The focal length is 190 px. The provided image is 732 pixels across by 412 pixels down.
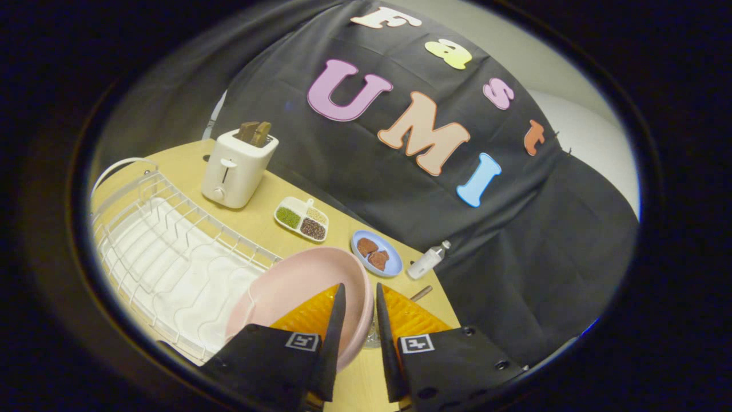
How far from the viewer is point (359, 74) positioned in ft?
1.897

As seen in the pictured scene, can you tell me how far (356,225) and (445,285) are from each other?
0.851 meters

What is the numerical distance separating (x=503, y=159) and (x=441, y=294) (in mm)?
858

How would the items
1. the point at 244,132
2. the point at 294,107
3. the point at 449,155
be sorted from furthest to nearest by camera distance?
the point at 449,155, the point at 294,107, the point at 244,132

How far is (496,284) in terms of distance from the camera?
0.861 metres

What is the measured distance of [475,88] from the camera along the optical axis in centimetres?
61.4

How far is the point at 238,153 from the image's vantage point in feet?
1.043

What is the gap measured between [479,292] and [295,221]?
111.7cm

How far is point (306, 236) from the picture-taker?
486 mm

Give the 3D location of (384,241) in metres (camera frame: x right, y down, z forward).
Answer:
(0.057, 0.121, 0.691)

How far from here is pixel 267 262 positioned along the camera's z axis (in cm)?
33.6

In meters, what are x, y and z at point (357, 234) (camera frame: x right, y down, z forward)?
(-0.040, 0.081, 0.636)

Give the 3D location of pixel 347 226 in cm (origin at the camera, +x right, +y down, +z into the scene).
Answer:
(-7.8, 5.4, 68.4)

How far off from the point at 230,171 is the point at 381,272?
509 millimetres

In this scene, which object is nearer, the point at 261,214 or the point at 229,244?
the point at 229,244

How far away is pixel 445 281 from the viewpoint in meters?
1.123

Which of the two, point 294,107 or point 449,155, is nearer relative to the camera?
point 294,107

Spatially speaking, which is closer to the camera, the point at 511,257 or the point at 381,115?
the point at 381,115

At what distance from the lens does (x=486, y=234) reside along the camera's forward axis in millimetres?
1009

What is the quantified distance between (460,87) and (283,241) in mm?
1028

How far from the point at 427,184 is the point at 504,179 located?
501 mm

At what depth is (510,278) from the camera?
2.659 ft

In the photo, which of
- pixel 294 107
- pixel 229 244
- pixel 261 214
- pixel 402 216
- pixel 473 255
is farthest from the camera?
pixel 473 255
